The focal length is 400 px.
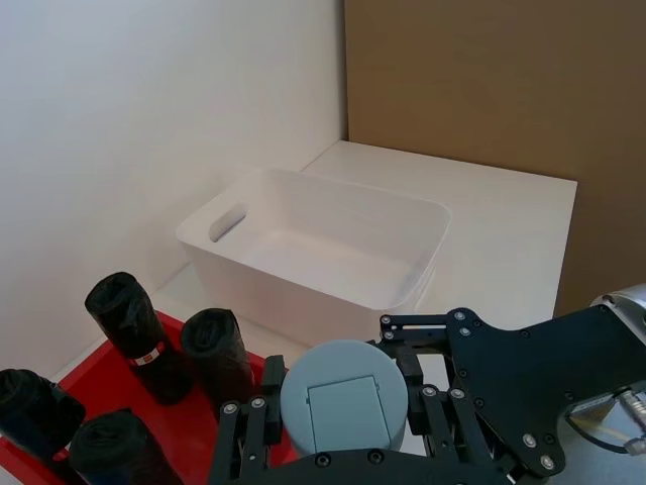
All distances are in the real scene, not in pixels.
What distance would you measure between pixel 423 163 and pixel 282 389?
69.7 cm

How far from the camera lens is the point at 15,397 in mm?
262

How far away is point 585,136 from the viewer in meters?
0.645

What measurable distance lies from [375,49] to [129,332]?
652 millimetres

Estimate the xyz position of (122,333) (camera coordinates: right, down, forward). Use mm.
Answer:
(-169, 81, 330)

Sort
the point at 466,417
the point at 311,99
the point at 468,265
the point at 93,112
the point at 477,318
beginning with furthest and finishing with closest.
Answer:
the point at 311,99 → the point at 468,265 → the point at 93,112 → the point at 477,318 → the point at 466,417

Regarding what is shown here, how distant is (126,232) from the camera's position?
0.498 metres

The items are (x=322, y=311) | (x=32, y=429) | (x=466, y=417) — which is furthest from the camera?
(x=322, y=311)

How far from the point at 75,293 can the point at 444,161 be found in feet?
2.150

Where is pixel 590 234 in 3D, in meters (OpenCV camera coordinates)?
(0.490, -0.004, 0.727)

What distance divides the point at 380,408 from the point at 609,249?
0.769 meters

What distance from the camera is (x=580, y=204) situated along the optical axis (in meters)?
0.709

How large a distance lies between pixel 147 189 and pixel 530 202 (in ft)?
1.920

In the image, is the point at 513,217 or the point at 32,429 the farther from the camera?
the point at 513,217

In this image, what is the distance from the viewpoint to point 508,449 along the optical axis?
0.533ft

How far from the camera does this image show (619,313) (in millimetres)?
202

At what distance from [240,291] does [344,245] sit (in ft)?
0.616

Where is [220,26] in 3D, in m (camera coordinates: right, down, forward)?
(-0.144, -0.289, 0.543)

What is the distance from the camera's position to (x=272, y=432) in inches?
5.79

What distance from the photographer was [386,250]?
556mm

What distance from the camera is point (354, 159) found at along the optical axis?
2.687 ft

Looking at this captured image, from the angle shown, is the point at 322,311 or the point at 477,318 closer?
the point at 477,318

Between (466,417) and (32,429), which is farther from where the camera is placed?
(32,429)
